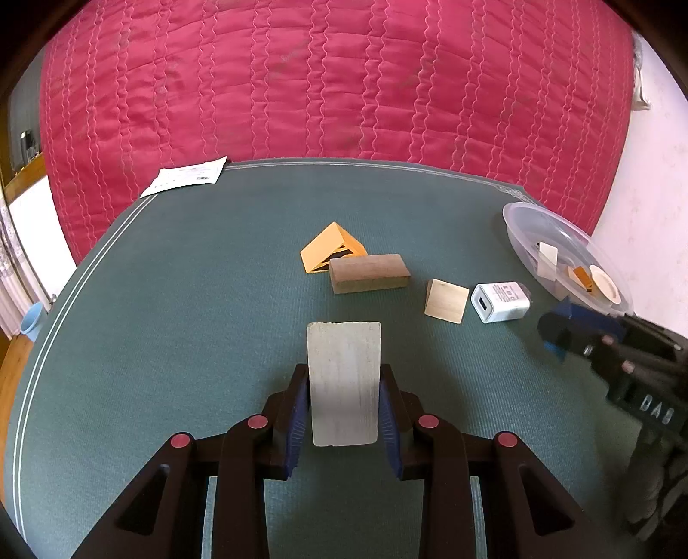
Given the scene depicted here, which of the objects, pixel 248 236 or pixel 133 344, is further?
pixel 248 236

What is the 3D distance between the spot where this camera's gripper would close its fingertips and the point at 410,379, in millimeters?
47

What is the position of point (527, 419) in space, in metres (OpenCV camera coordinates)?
(0.121, 0.078, 0.132)

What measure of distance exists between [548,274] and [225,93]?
543 mm

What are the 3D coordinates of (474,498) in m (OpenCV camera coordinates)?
(0.068, 0.104, 0.098)

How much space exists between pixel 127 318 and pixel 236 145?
0.380 m

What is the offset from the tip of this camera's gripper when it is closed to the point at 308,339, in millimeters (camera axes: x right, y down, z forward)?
(-14, -20, -28)

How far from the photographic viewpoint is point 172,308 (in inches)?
6.93

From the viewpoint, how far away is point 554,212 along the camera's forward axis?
547mm

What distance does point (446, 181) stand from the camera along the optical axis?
15.96 inches

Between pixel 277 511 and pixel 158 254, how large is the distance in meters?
0.253

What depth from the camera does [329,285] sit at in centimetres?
20.4

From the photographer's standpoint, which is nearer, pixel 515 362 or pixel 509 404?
pixel 509 404

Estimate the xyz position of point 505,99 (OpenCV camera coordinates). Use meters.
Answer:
(0.335, -0.422, 0.354)

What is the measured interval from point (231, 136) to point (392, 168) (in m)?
0.300

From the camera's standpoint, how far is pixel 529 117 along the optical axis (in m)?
0.376

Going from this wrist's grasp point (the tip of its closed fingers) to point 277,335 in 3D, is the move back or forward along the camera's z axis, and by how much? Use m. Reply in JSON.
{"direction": "forward", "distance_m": 0.039}

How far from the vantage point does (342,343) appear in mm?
103

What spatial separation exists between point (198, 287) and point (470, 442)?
0.689ft

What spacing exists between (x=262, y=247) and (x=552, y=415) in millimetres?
279

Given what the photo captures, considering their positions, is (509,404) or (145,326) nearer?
(509,404)

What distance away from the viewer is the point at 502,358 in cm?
16.6

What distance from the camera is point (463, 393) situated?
147 mm

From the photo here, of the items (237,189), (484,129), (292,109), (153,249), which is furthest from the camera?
(484,129)

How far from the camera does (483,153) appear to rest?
45.2cm

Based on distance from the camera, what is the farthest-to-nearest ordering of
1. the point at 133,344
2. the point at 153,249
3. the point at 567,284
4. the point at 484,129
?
the point at 484,129
the point at 153,249
the point at 567,284
the point at 133,344

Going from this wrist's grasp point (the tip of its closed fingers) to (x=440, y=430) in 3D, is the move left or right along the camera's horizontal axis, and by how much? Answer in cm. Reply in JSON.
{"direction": "right", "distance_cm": 2.9}
